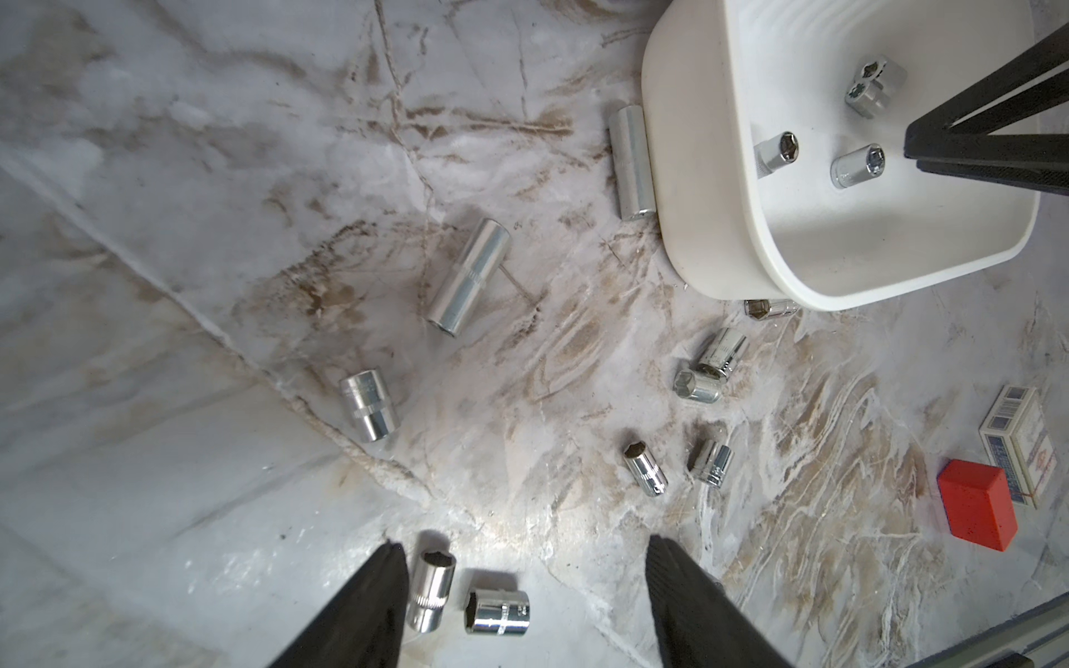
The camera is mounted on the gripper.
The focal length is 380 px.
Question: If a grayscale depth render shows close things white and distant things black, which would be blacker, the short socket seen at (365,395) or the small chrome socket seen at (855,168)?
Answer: the small chrome socket

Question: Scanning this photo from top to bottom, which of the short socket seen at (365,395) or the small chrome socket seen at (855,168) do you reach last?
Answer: the short socket

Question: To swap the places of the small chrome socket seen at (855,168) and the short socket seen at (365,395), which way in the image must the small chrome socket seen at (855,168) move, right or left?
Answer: left

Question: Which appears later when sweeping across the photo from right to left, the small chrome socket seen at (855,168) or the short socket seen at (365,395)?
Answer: the short socket

